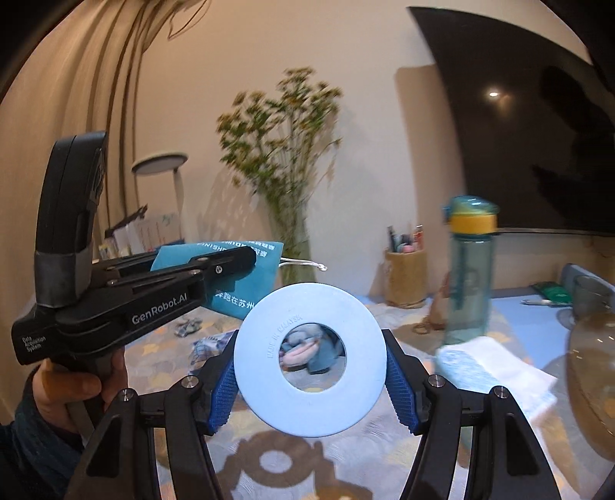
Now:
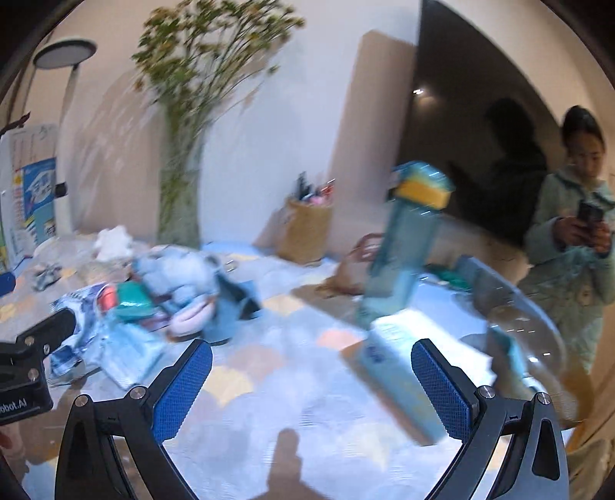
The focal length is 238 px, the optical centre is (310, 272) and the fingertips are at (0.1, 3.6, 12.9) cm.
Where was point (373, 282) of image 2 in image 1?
[452, 314]
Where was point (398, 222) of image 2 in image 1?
[465, 254]
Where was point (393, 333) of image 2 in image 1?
[453, 359]
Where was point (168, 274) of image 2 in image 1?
[283, 323]
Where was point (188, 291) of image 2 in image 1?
[300, 335]
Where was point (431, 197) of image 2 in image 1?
[477, 225]
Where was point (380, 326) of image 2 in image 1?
[445, 353]
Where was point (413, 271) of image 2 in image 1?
[489, 297]
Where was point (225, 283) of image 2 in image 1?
[324, 328]
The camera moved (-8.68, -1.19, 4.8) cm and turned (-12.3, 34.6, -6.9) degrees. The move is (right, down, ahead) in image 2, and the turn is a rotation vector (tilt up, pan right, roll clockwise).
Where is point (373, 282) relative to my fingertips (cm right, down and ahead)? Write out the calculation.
In image 1: (452, 314)
Lens distortion: too large to triangulate
Depth ≈ 29.1 cm
Right of the camera ≈ 7.9 cm
Down from the camera ≈ 1.2 cm
Offset = (right, down, depth) - fingertips = (7.9, 1.2, 29.1) - (0.1, 3.6, 12.9) = (7.8, -2.4, 16.2) cm
Would closing now pinch that exact spot? no
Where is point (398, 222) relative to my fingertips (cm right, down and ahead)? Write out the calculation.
In image 1: (465, 254)
Lens distortion: too large to triangulate
Depth ≈ 24.5 cm
Right of the camera ≈ 9.8 cm
Down from the camera ≈ -5.6 cm
Offset = (right, down, depth) - fingertips = (9.8, -5.6, 24.5) - (0.1, 3.6, 12.9) = (9.7, -9.2, 11.6) cm
Would closing now pinch that exact spot? no
